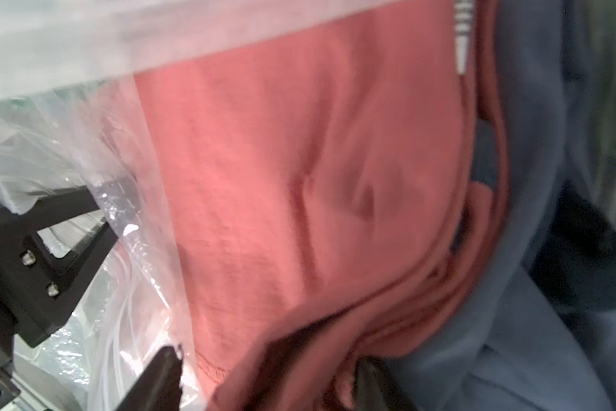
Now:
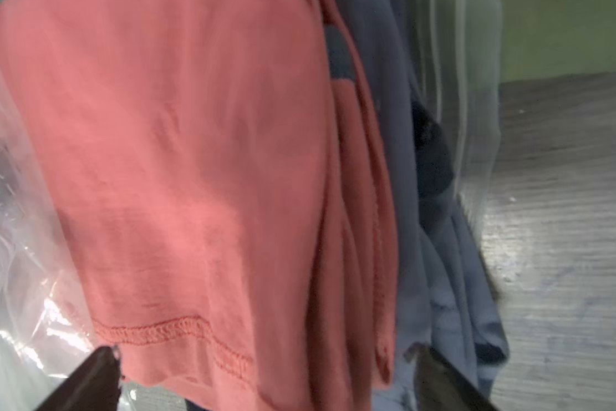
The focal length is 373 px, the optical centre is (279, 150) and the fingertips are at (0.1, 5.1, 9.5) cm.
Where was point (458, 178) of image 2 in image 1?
out of view
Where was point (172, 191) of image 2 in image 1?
[295, 247]
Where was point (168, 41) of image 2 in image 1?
[315, 111]
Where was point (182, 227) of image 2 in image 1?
[300, 283]
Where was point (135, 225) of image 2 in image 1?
[252, 273]
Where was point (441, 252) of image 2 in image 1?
[603, 378]
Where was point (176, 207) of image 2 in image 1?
[296, 263]
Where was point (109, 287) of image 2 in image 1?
[219, 327]
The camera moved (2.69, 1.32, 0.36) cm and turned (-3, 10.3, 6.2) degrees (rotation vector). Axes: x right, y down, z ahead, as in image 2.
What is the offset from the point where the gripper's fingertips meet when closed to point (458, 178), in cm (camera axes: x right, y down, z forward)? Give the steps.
Match in image 1: out of view, so can't triangulate
Depth by eye: about 13.0 cm
Right of the camera = (x - centre x) * depth / focal length = (458 - 279) * 13.0 / 373 = 6.2 cm
Down from the camera = (y - centre y) * depth / focal length = (178 - 150) * 13.0 / 373 = 1.0 cm
Offset = (right, down, depth) - fingertips = (6.2, 1.0, 13.0) - (0.1, 5.1, 9.5) = (6.1, -4.1, 3.5) cm
Between the fingers? no
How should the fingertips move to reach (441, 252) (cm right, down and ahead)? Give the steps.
Match in image 1: (603, 378)
Lens distortion: small
Corrected for the turn = (603, 378) rotated by (3, -10.3, -6.2) degrees = (512, 299)
Disparity in x = 512 - 441 = 71 px
Pixels from centre = 512 - 279 = 233 px
Depth = (focal length * move right - pixels from centre * move ahead) / disparity = (373 * 2.69 - 233 * 0.36) / 71 = (1003.37 - 83.88) / 71 = 919.49 / 71 = 13.0 cm
Right of the camera: about 5.6 cm
Down from the camera: about 3.3 cm
Offset = (right, down, depth) - fingertips = (5.6, 3.3, 13.0) - (0.1, 5.1, 9.5) = (5.5, -1.8, 3.5) cm
Between the fingers? no
